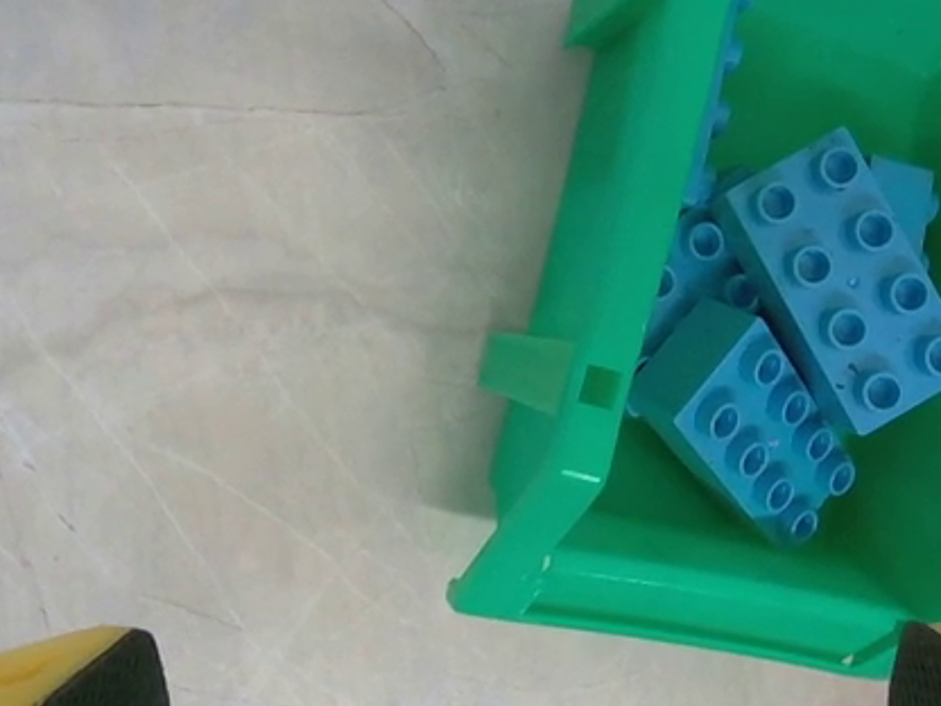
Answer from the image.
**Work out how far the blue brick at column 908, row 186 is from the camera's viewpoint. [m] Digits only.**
0.222

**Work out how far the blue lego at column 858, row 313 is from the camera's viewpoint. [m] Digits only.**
0.197

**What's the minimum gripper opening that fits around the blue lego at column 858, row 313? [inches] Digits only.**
1.4

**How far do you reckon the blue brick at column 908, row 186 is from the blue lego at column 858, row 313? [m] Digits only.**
0.046

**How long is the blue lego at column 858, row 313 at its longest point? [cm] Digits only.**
6.3

